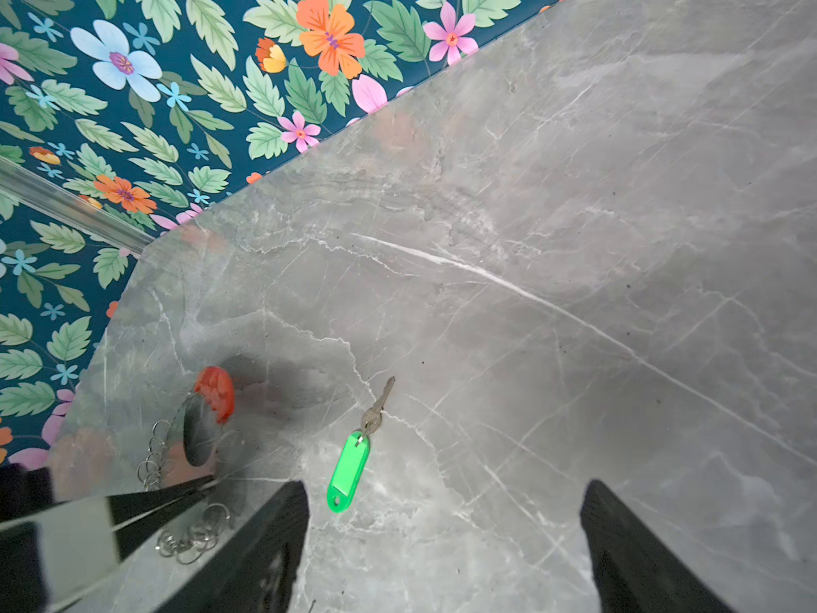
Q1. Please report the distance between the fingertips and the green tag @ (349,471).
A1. 16.4 cm

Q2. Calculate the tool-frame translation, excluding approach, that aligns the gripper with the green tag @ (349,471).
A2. 6.0 cm left, 11.6 cm down

